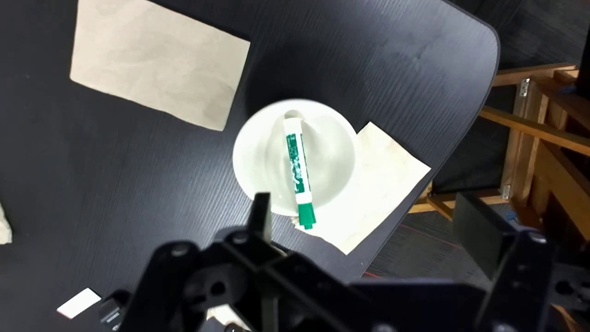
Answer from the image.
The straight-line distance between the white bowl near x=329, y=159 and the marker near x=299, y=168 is 4.2 cm.
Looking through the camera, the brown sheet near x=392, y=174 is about 42.1 cm away.
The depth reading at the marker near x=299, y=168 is 36.9 cm.
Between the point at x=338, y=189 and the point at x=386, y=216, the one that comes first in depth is the point at x=338, y=189.
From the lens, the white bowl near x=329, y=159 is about 39.0 cm away.
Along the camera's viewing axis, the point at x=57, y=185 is 41.6 cm out.
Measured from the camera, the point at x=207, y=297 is 11.3 cm away.
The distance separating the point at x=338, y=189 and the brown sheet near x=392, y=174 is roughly 8.1 cm.
